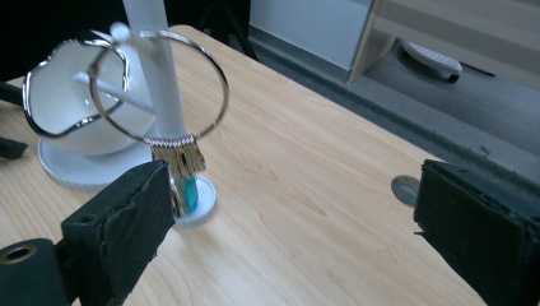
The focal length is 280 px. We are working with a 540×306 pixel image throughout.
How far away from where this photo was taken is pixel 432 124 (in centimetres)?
139.8

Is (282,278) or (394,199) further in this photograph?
(394,199)

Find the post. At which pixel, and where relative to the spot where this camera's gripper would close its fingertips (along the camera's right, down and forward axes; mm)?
(167, 109), offset (-78, -36, 74)

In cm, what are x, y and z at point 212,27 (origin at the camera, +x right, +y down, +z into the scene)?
(-33.2, -72.4, 159.6)

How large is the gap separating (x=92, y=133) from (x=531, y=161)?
1.724m

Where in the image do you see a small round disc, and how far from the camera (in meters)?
(405, 189), 0.355 meters

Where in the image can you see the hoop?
(170, 140)

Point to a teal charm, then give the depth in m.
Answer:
(190,193), 0.264 m

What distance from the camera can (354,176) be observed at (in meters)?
0.354

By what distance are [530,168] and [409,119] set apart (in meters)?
0.552

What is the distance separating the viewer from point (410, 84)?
162.9 cm

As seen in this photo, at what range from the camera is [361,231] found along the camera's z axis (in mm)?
302

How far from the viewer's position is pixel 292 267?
0.270m

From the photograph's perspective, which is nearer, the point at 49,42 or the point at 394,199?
the point at 394,199

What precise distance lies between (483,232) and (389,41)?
77.71 inches

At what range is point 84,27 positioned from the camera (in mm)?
1331

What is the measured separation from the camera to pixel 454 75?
1.674 m

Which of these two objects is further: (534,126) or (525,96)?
(525,96)

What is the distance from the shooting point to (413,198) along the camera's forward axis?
346 mm

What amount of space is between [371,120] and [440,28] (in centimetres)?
48.6

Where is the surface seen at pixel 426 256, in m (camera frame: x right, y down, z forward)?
(0.164, 0.109, 0.288)
